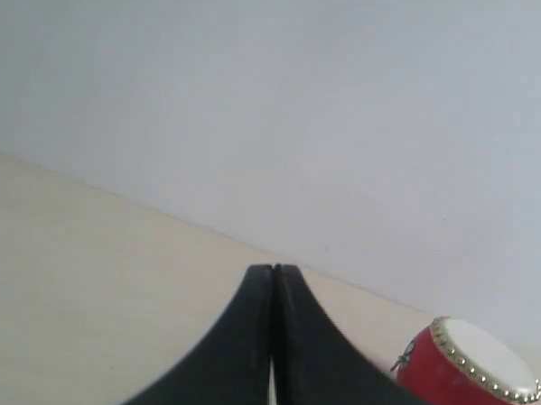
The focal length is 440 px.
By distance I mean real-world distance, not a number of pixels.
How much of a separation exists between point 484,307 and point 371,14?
533 millimetres

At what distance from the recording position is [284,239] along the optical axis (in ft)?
2.379

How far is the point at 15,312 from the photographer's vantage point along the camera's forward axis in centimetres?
41.1

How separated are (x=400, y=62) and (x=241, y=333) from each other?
24.23 inches

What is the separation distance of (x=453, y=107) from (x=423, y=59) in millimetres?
88

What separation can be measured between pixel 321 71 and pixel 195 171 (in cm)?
23.9

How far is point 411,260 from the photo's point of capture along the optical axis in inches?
29.51

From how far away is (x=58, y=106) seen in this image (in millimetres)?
630

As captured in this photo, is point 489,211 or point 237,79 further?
point 489,211

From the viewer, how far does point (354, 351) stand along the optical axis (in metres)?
0.078

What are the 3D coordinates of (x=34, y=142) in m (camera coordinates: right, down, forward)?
(-0.342, -0.087, 0.649)

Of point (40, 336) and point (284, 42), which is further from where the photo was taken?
point (284, 42)

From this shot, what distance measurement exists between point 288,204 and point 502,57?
37.5 cm

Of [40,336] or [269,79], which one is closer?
[40,336]

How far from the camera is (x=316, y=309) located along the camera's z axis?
0.093 metres

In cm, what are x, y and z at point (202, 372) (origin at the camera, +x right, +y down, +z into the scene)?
(-1.0, 2.6, 7.0)

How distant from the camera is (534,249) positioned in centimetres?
75.1

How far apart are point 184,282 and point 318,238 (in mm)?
252

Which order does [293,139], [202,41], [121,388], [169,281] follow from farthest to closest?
[293,139]
[202,41]
[169,281]
[121,388]

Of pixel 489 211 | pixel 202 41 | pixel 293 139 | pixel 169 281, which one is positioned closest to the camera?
pixel 169 281

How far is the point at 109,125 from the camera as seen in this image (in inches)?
25.32

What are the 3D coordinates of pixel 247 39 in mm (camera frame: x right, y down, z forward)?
(-32, -225, 603)

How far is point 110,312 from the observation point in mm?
460
